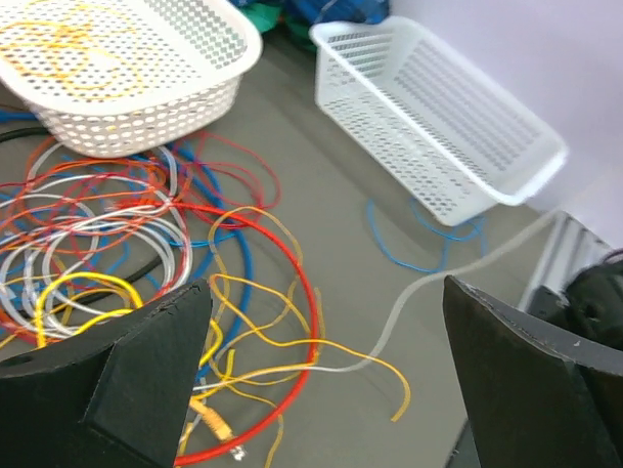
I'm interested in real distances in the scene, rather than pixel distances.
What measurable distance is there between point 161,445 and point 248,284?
27.3 centimetres

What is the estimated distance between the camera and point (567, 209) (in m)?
0.657

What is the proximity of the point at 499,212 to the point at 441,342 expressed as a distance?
11.05 inches

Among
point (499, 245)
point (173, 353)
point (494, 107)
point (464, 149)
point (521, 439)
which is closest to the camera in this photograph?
point (521, 439)

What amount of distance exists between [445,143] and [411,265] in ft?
0.949

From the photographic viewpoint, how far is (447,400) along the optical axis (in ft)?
1.245

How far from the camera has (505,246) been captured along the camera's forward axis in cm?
55.8

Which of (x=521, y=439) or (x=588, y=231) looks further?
(x=588, y=231)

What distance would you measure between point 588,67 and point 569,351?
2.063 ft

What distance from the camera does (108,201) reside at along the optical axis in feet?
1.245

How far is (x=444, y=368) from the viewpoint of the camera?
40.1cm

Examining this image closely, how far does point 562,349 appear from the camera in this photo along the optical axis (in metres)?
0.078

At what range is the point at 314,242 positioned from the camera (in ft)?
1.453

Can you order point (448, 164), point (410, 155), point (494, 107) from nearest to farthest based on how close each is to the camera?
point (448, 164)
point (410, 155)
point (494, 107)

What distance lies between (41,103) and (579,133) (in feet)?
2.219

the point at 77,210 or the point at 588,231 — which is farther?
the point at 588,231

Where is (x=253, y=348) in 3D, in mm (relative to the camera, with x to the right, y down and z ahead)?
(-50, 99, 347)

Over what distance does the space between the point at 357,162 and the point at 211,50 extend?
9.21 inches

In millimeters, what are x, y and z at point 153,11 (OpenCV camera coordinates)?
(-208, -294, 531)

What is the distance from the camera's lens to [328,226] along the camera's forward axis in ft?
1.520

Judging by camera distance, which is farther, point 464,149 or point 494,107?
point 464,149

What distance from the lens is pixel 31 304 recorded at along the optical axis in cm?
30.2

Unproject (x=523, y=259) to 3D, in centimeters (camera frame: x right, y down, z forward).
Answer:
(30.0, 3.6, 55.4)
